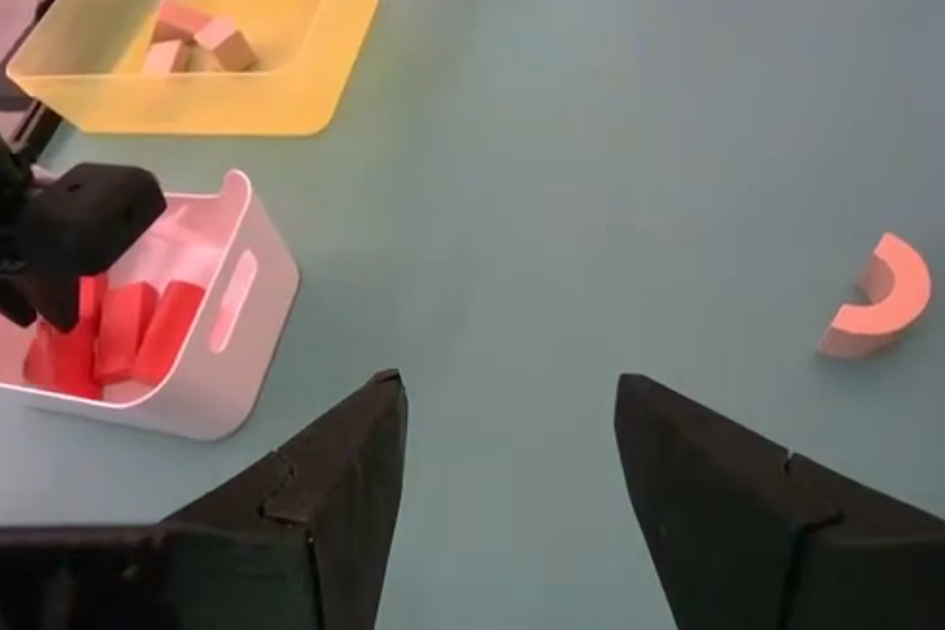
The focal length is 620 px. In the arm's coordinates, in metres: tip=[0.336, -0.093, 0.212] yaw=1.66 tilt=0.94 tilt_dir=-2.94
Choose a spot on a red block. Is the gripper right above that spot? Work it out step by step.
Red block: pixel (171, 323)
Going straight down, the gripper lands at: (551, 581)
Offset right in the image ≈ -0.210 m
Offset up in the image ≈ 0.141 m
Image right, in the arm's axes = (cos(yaw), sin(yaw)) = (cos(1.66), sin(1.66)) = (-0.089, 0.996)
Image up, in the arm's axes = (-sin(yaw), cos(yaw)) = (-0.996, -0.089)
Move = offset right · image right + offset up · image up = -0.210 · (-0.089, 0.996) + 0.141 · (-0.996, -0.089) = (-0.122, -0.222) m
Target = tip + move = (0.336, -0.093) + (-0.122, -0.222) = (0.214, -0.315) m
Length of the move = √((-0.122)² + (-0.222)²) = 0.253 m
Lined up (within 0.02 m)? 0.253 ≥ 0.02, so no
